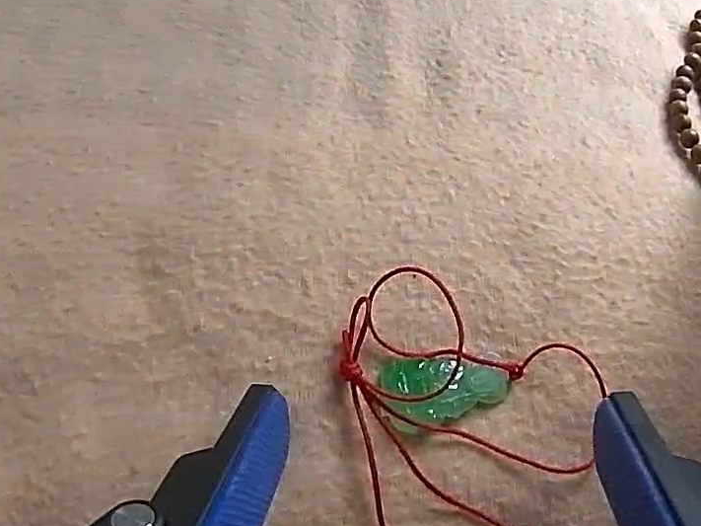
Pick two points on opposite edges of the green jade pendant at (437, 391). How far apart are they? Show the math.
Real span ≈ 2.9 cm
Opposite edges: (385, 391), (508, 391)
Span in the image = 508 - 385 = 123 px
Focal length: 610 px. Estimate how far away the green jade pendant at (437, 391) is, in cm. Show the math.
Depth = focal length × real span / span in the image = 610 × 2.9 / 123 = 14.4 cm
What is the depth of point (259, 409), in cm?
10.7
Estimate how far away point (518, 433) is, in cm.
13.6
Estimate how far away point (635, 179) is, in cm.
18.0
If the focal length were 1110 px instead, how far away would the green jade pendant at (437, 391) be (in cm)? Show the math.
Depth = focal length × real span / span in the image = 1110 × 2.9 / 123 = 26.2 cm
